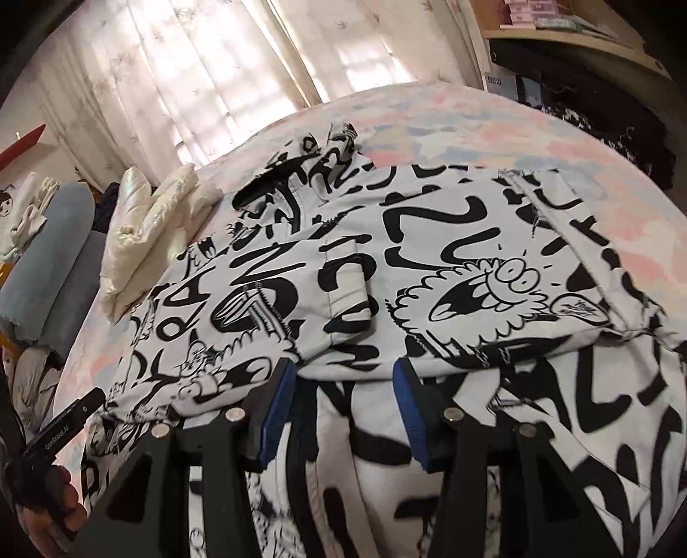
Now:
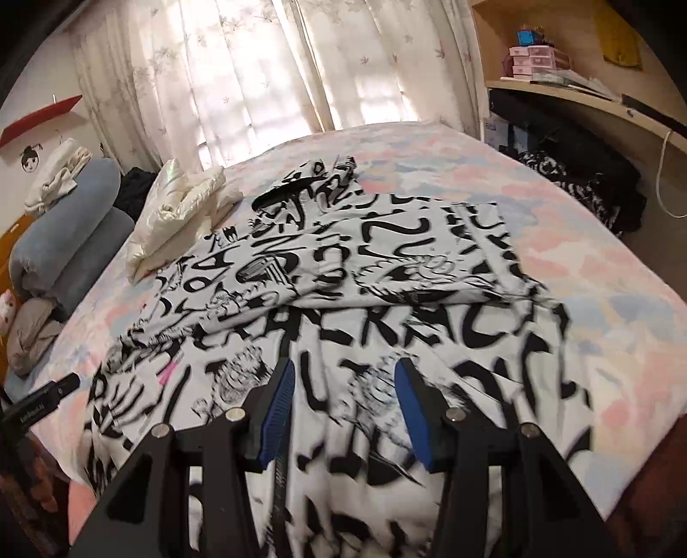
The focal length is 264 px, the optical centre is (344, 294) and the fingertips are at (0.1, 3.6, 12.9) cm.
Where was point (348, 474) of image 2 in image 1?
out of view
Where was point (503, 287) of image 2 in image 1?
[621, 319]
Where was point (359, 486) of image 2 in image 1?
out of view
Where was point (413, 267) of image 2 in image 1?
[481, 283]
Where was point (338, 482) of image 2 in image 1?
out of view
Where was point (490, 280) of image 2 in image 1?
[598, 300]
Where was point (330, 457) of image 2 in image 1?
out of view
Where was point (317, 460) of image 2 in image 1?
out of view
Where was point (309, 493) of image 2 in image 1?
out of view
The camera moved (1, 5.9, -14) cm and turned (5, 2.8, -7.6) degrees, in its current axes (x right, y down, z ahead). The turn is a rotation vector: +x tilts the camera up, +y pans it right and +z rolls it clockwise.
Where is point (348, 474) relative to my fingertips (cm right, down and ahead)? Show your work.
Match in image 1: out of view, so can't triangulate
Estimated depth ≈ 14.8 cm
Right of the camera ≈ 0.3 cm
Down from the camera ≈ 12.2 cm
From the fingertips = (right, down, depth) − fingertips = (0.3, 12.2, 14.8) − (0.1, 3.6, 12.9) = (0.2, 8.6, 1.9) cm
If I closed now, would that point be between the fingertips? no
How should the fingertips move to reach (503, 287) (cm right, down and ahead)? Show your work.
Match in image 1: (621, 319)
Lens distortion: too large to triangulate
Estimated depth ≈ 25.2 cm
Right of the camera ≈ 17.5 cm
Down from the camera ≈ -0.8 cm
From the fingertips = (right, down, depth) − fingertips = (17.5, -0.8, 25.2) − (0.1, 3.6, 12.9) = (17.4, -4.4, 12.3) cm
If I closed now, would that point be between the fingertips? no
